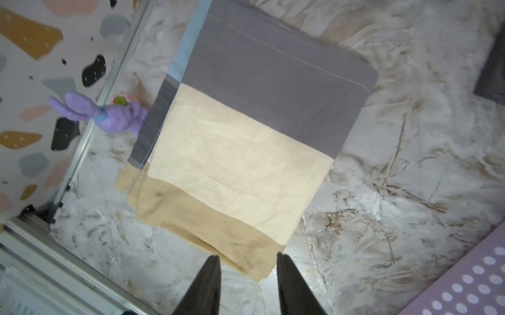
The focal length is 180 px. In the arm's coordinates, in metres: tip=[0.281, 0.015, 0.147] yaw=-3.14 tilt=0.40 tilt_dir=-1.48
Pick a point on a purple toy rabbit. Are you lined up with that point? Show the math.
Purple toy rabbit: pixel (109, 114)
Going straight down, the gripper lands at: (254, 196)
Gap right in the image ≈ -0.153 m
Gap up in the image ≈ 0.092 m
Image right, in the arm's axes = (cos(yaw), sin(yaw)) = (cos(-3.14), sin(-3.14)) = (-1.000, -0.002)
Image up, in the arm's axes = (-sin(yaw), cos(yaw)) = (0.002, -1.000)
Move = gap right × image right + gap up × image up = -0.153 × (-1.000, -0.002) + 0.092 × (0.002, -1.000) = (0.153, -0.092) m
New position = tip + move = (0.281, 0.015) + (0.153, -0.092) = (0.434, -0.077) m
Distance to move = √(0.153² + (-0.092)²) = 0.179 m
Lined up (within 0.02 m)? 0.179 ≥ 0.02, so no
